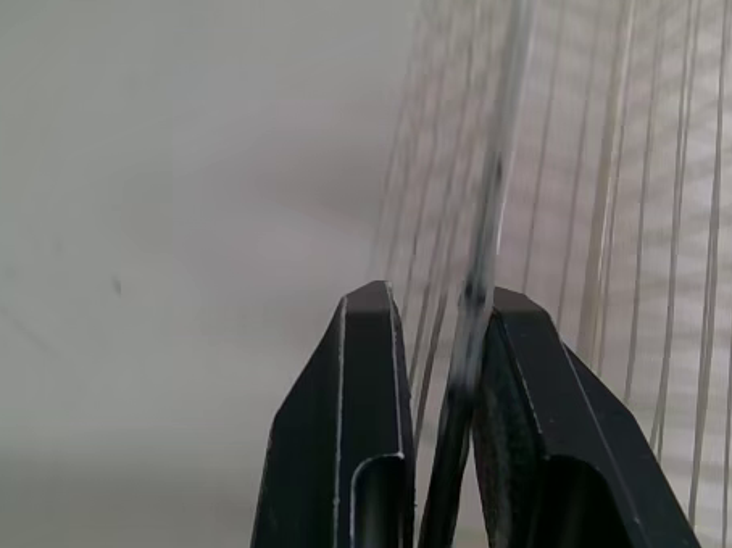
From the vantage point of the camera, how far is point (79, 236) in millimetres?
174

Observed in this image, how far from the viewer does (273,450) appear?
0.067 meters

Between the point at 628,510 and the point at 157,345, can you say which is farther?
the point at 157,345

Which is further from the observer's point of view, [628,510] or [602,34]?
[602,34]

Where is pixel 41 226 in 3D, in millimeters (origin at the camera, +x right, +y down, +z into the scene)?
(-88, -13, 171)

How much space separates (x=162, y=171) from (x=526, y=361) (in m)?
0.139

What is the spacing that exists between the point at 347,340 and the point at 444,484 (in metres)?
0.021

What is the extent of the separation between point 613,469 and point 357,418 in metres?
0.027

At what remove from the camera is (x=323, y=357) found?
76 millimetres

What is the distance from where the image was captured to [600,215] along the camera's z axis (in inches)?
8.35

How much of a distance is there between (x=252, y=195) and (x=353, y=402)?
127mm

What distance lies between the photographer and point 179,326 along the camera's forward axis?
0.579ft

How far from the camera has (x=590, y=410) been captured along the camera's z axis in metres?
0.068

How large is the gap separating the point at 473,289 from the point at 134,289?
12.1 cm

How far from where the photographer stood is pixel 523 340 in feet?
0.247

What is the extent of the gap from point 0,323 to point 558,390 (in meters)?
0.152

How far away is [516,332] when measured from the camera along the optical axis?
0.250 ft

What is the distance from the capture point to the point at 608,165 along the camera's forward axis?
0.709ft

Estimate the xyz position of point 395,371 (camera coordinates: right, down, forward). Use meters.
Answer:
(0.003, 0.011, 0.073)

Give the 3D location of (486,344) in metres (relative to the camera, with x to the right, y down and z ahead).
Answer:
(0.015, 0.009, 0.080)
